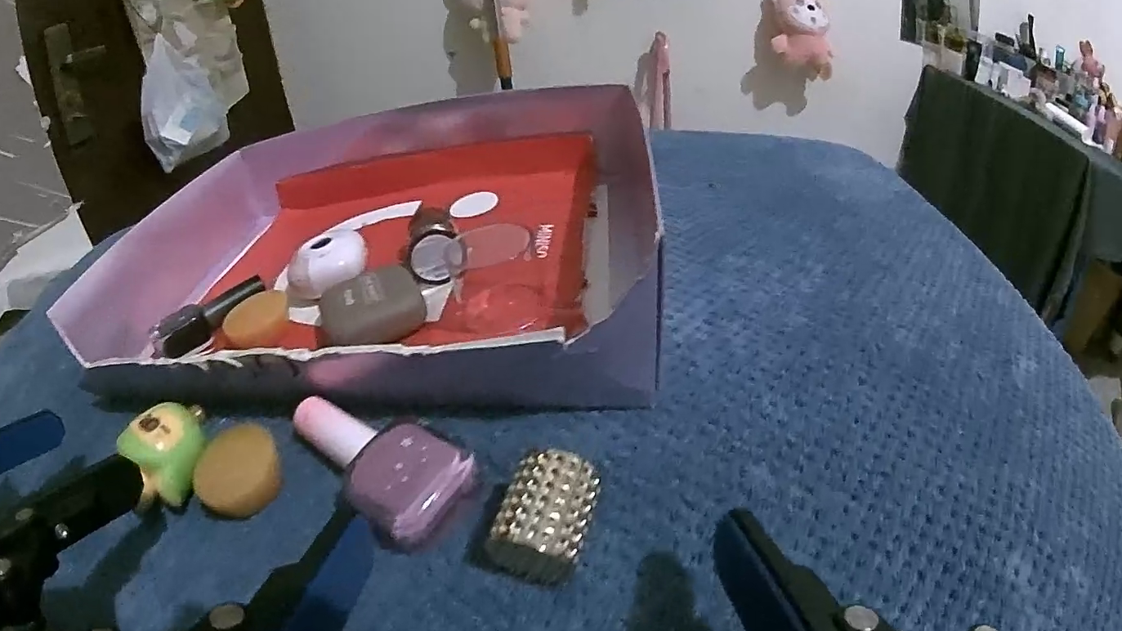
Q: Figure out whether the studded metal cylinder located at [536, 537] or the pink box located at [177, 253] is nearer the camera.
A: studded metal cylinder
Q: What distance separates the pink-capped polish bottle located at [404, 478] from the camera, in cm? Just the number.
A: 14.3
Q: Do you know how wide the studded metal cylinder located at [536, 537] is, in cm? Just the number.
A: 2.3
